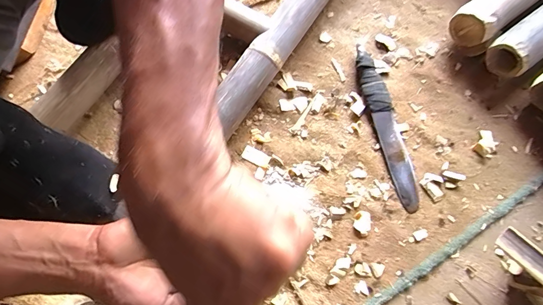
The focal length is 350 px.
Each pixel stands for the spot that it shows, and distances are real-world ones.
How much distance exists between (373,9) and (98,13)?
44.3 centimetres

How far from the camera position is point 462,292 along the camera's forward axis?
45.9 centimetres

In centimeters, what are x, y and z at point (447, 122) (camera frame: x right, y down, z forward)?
(27.1, -4.6, 53.5)

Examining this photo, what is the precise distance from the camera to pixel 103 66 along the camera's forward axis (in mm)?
519

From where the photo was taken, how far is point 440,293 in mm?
458

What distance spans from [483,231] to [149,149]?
483mm

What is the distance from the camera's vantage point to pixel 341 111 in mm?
543

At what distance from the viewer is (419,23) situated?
1.958 ft

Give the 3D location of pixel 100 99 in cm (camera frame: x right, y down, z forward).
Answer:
(-27.7, -8.7, 56.4)

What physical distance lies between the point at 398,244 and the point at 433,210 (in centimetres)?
7.3

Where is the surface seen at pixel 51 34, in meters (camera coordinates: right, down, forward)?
(-0.380, -0.205, 0.601)

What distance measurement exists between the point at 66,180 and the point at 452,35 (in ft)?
1.996

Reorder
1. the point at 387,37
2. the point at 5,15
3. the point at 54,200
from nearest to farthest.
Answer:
the point at 5,15
the point at 54,200
the point at 387,37

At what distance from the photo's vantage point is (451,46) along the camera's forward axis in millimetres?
572

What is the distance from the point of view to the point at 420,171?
0.512 m

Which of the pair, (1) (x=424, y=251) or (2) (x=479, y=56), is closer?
(1) (x=424, y=251)

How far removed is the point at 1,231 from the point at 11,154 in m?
0.149

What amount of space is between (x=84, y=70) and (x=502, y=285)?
2.155 feet

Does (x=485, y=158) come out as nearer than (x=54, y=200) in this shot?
No

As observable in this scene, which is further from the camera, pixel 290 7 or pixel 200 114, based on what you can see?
pixel 290 7

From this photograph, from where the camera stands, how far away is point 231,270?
185mm

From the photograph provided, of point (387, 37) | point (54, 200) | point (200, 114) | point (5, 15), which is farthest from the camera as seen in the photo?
point (387, 37)

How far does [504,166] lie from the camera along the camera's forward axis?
1.679 ft
